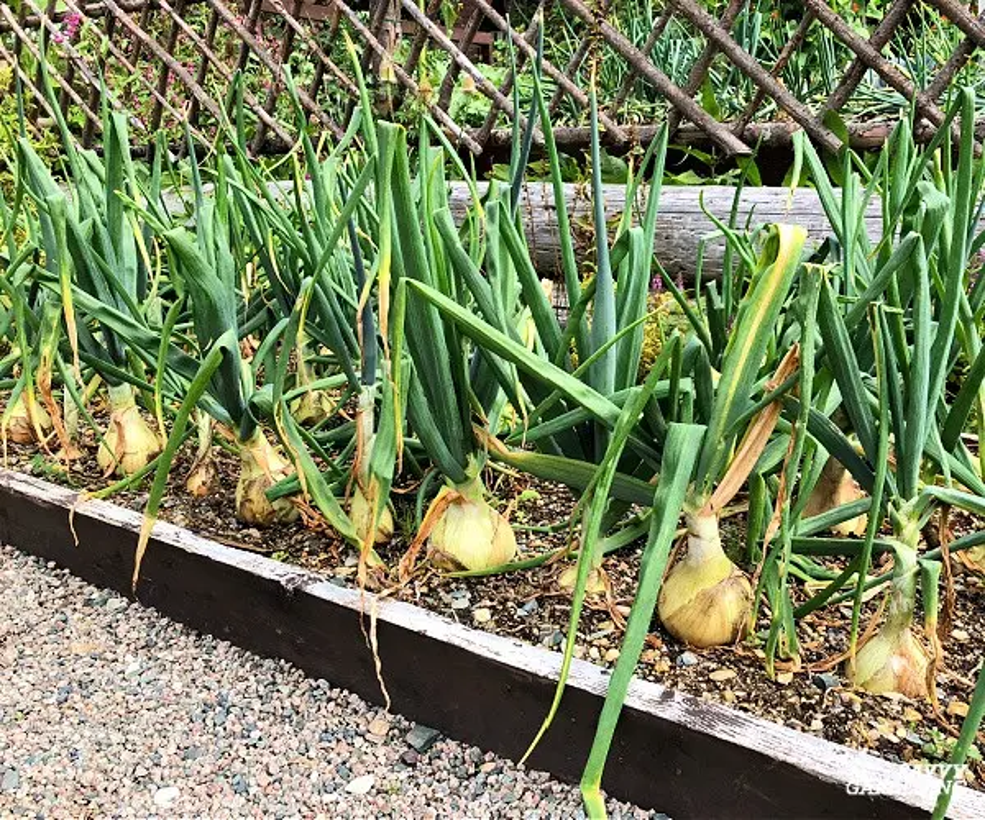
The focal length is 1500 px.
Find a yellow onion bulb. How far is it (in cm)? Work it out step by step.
Pixel: (705, 591)
Endpoints: (701, 515), (708, 645)
Apparent size = √((708 - 701)² + (645 - 515)²) = 130 px
True size ≈ 12.6 cm
Depth = focal length × true size / apparent size = 1500 × 12.6 / 130 = 145.4 cm
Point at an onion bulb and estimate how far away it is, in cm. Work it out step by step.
Pixel: (895, 640)
Endpoints: (885, 692), (910, 546)
Apparent size = √((910 - 885)² + (692 - 546)²) = 148 px
True size ≈ 13.9 cm
Depth = focal length × true size / apparent size = 1500 × 13.9 / 148 = 140.9 cm
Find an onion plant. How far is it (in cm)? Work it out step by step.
Pixel: (100, 274)
Endpoints: (64, 123), (130, 471)
Apparent size = √((130 - 64)² + (471 - 123)²) = 354 px
True size ≈ 42.5 cm
Depth = focal length × true size / apparent size = 1500 × 42.5 / 354 = 180.1 cm
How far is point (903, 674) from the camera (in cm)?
141.3
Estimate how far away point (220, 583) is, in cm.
171.6
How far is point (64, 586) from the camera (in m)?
1.920
